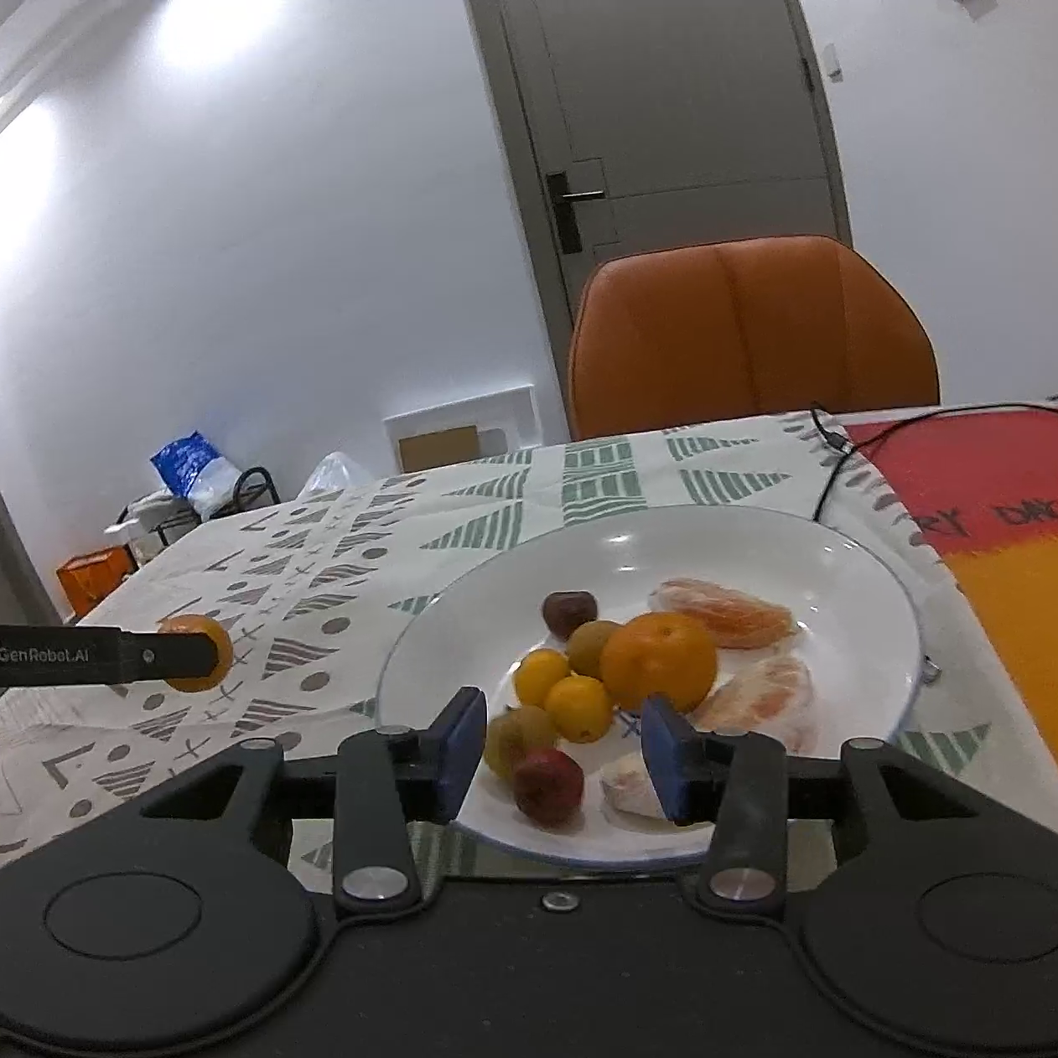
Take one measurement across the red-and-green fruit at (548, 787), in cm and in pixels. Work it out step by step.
Physical size ≈ 2.2 cm
Opposite edges: (514, 780), (583, 796)
Apparent size = √((583 − 514)² + (796 − 780)²) = 71 px
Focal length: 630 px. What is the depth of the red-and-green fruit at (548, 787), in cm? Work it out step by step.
Depth = focal length × physical size / apparent size = 630 × 2.2 / 71 = 19.5 cm
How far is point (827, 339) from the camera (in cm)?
72.0
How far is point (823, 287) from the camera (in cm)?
70.6
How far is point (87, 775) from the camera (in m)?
0.264
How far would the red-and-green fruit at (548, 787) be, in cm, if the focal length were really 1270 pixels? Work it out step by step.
Depth = focal length × physical size / apparent size = 1270 × 2.2 / 71 = 39.4 cm
